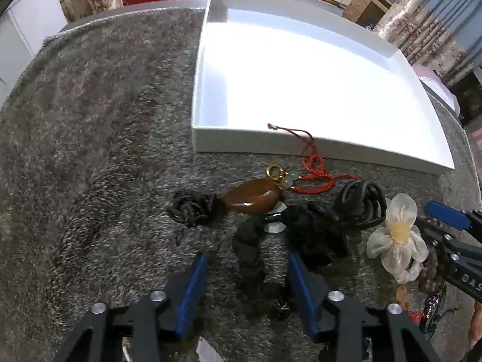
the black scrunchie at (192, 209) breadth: 3.0 centimeters.
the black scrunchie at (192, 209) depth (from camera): 12.2 centimeters.
